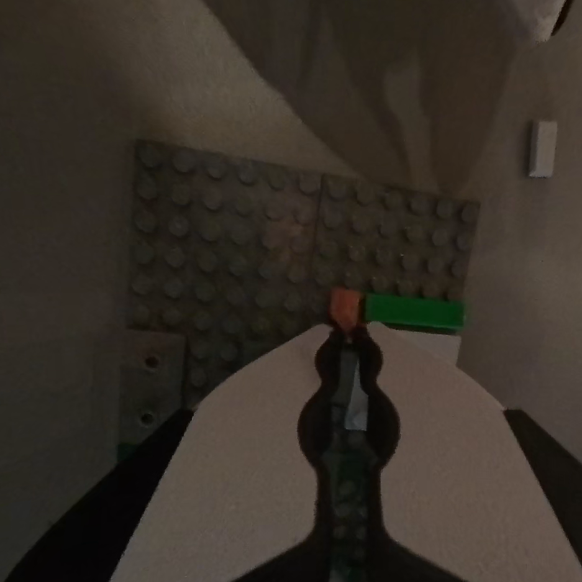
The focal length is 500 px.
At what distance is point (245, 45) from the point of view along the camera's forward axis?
143mm

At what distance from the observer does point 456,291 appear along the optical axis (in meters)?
0.152

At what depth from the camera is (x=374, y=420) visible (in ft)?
0.331

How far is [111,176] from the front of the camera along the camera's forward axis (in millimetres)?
142

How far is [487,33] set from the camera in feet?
0.488

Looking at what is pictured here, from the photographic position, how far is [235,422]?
3.61 inches

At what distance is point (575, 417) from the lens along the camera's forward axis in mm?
163
